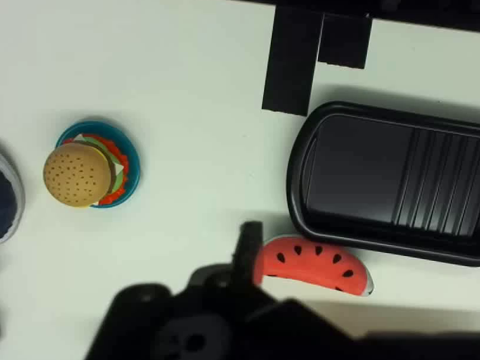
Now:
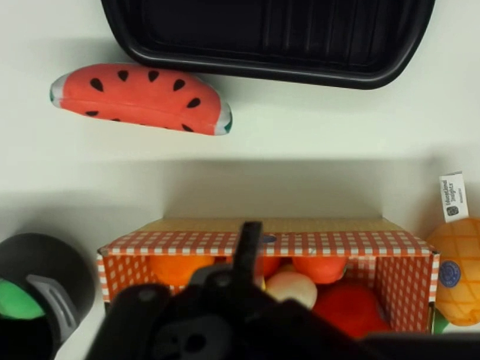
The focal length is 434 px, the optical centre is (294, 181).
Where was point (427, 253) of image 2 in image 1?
out of view
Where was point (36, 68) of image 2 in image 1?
[221, 229]
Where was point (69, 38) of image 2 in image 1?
[250, 211]
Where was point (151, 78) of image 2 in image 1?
[317, 252]
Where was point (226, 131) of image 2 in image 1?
[369, 294]
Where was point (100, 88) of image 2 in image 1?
[283, 260]
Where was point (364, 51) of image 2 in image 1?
[469, 234]
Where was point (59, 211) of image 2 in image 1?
hidden
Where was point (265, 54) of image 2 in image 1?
[394, 231]
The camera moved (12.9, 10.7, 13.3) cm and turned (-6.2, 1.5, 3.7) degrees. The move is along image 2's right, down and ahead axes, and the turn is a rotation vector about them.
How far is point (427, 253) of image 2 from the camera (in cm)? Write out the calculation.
In image 1: out of view, so can't triangulate
Estimated depth ~ 32.9 cm
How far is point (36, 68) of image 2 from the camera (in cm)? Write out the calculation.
In image 1: (221, 229)
Lens distortion: small
With the camera's turn undone = (221, 229) rotated by (6.2, -1.5, -3.7) degrees = (212, 187)
Parallax in x = 212 - 36 = 176 px
Pixels from centre = 212 - 294 = -82 px
Depth = (focal length * move right - pixels from centre * move ahead) / parallax = (434 * 12.9 - (-82) * 13.3) / 176 = (5598.6 - (-1090.6)) / 176 = 6689.2 / 176 = 38.0 cm
